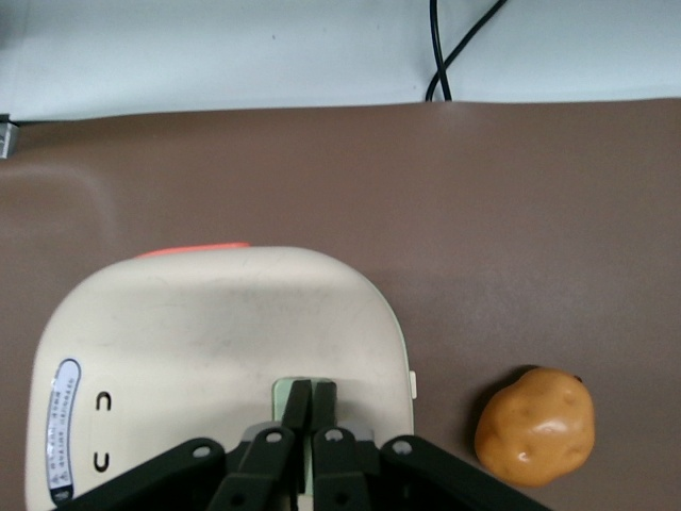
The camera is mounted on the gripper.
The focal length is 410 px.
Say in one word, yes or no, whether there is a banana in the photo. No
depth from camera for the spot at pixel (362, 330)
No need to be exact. Roughly 17 cm.
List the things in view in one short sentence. In view are a black gripper, a cream-coloured appliance, a potato-like object, a brown surface and black cables.
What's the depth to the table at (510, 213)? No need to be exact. Roughly 36 cm.
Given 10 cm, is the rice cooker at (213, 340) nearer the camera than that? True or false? False.
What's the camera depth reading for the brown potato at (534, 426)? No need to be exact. Roughly 27 cm.
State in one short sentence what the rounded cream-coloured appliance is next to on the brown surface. The cream-coloured appliance is next to a shiny, potato-like object.
